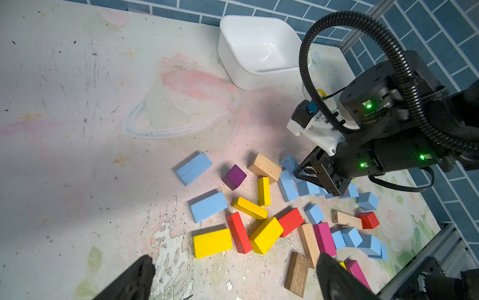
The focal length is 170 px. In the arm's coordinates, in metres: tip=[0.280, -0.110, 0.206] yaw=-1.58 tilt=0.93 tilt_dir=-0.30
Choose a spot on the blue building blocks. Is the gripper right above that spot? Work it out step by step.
Blue building blocks: pixel (208, 206)
Spot straight below the gripper: (189, 245)
Gap right in the image ≈ 0.025 m
Gap up in the image ≈ 0.054 m
Image right, in the arm's axes = (cos(yaw), sin(yaw)) = (cos(-1.58), sin(-1.58)) = (-0.009, -1.000)
Image up, in the arm's axes = (-sin(yaw), cos(yaw)) = (1.000, -0.009)
Move = gap right · image right + gap up · image up = 0.025 · (-0.009, -1.000) + 0.054 · (1.000, -0.009) = (0.054, -0.025) m
New position = tip + move = (0.280, -0.110) + (0.054, -0.025) = (0.334, -0.135) m
Length of the move = √(0.054² + (-0.025)²) = 0.060 m
Lined up (within 0.02 m)? 0.060 ≥ 0.02, so no
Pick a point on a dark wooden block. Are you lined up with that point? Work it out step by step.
Dark wooden block: pixel (297, 275)
Spot straight below the gripper: (189, 245)
Gap right in the image ≈ 0.189 m
Gap up in the image ≈ -0.047 m
Image right, in the arm's axes = (cos(yaw), sin(yaw)) = (cos(-1.58), sin(-1.58)) = (-0.009, -1.000)
Image up, in the arm's axes = (-sin(yaw), cos(yaw)) = (1.000, -0.009)
Move = gap right · image right + gap up · image up = 0.189 · (-0.009, -1.000) + (-0.047) · (1.000, -0.009) = (-0.049, -0.189) m
New position = tip + move = (0.280, -0.110) + (-0.049, -0.189) = (0.231, -0.299) m
Length of the move = √((-0.049)² + (-0.189)²) = 0.195 m
Lined up (within 0.02 m)? 0.195 ≥ 0.02, so no
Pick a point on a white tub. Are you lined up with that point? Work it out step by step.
White tub: pixel (227, 67)
Spot straight below the gripper: (189, 245)
Gap right in the image ≈ 0.049 m
Gap up in the image ≈ 0.357 m
Image right, in the arm's axes = (cos(yaw), sin(yaw)) = (cos(-1.58), sin(-1.58)) = (-0.009, -1.000)
Image up, in the arm's axes = (-sin(yaw), cos(yaw)) = (1.000, -0.009)
Move = gap right · image right + gap up · image up = 0.049 · (-0.009, -1.000) + 0.357 · (1.000, -0.009) = (0.357, -0.052) m
New position = tip + move = (0.280, -0.110) + (0.357, -0.052) = (0.637, -0.162) m
Length of the move = √(0.357² + (-0.052)²) = 0.361 m
Lined up (within 0.02 m)? 0.361 ≥ 0.02, so no
